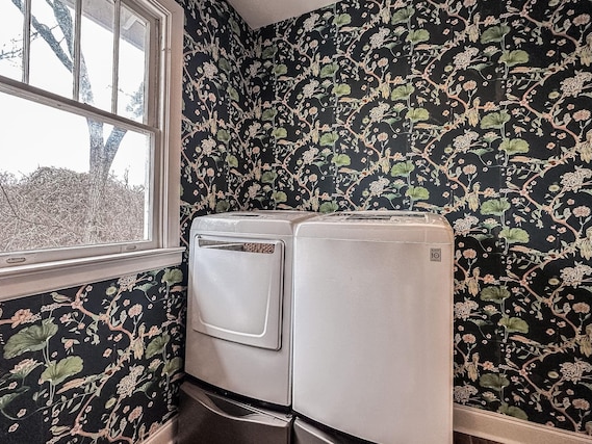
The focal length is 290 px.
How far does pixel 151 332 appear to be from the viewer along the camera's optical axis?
4.88 ft

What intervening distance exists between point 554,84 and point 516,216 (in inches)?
26.8

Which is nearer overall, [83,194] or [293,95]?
[83,194]

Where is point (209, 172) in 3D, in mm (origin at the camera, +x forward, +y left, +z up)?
(1857, 532, 311)

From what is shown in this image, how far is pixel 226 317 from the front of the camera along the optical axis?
1442 millimetres

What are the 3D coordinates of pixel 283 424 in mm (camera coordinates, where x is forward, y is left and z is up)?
(1250, 50, -860)

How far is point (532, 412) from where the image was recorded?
1459mm

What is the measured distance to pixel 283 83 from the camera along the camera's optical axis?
6.92 feet

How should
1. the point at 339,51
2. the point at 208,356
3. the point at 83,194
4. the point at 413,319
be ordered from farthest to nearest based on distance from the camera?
the point at 339,51 > the point at 208,356 > the point at 83,194 > the point at 413,319

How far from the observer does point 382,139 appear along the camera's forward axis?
1.78m

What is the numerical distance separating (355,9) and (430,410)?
2.21 m

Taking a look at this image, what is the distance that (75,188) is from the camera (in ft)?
4.09

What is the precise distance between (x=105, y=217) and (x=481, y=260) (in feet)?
6.19

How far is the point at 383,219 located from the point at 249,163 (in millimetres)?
1275

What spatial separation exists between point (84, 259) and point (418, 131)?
176cm

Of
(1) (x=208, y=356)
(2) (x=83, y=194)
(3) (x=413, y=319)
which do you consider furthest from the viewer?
(1) (x=208, y=356)

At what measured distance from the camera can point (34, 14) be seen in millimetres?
1104

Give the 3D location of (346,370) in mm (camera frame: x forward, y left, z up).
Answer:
(1189, -210, -606)

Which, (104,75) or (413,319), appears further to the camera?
(104,75)

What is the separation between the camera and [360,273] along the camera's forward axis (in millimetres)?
1171

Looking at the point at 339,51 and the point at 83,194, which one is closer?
the point at 83,194

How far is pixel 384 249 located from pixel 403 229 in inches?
4.1

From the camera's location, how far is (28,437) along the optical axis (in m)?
1.05
